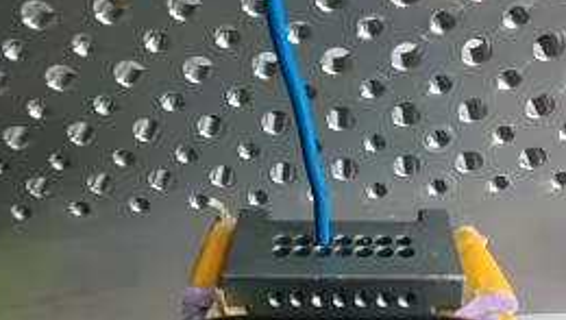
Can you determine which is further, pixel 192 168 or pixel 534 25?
pixel 192 168

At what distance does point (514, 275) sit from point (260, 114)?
0.114 meters

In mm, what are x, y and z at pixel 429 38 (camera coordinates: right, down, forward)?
(41, -34, 180)

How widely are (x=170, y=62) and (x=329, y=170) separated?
6.0 cm

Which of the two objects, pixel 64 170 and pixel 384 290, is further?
pixel 64 170

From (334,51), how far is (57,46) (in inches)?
3.07

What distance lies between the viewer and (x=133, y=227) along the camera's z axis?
233 millimetres

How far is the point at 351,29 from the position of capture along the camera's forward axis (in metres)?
0.180

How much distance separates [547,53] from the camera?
184 mm

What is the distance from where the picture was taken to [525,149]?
0.201m

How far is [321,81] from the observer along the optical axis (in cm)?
19.1

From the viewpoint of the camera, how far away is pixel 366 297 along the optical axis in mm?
101

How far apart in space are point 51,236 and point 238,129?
0.083m

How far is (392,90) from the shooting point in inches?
7.54

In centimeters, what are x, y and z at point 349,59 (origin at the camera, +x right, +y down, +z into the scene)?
(1.9, -2.9, 18.9)

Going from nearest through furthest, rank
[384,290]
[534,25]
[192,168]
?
1. [384,290]
2. [534,25]
3. [192,168]

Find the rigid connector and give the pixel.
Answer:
[340, 249]

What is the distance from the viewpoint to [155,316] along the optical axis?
0.262m
